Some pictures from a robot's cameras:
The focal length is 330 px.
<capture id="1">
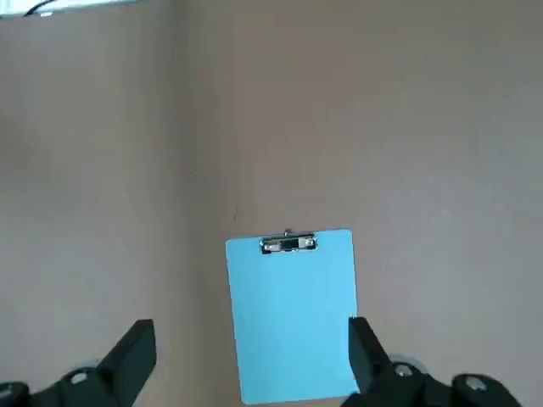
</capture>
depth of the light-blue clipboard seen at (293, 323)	58.7 cm
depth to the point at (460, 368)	58.2 cm
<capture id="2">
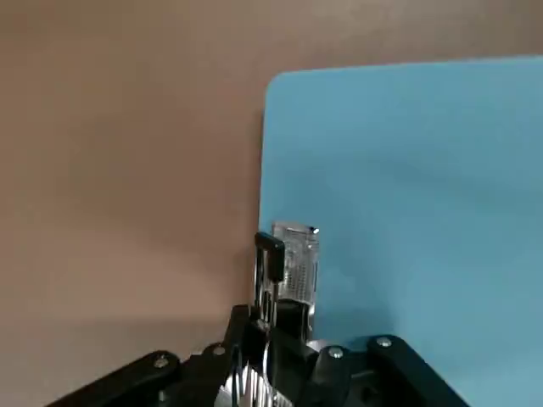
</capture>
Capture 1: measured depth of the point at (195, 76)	55.8 cm
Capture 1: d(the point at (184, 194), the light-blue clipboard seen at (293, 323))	30.0 cm
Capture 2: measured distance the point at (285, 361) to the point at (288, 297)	4.8 cm
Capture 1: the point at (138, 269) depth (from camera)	57.9 cm
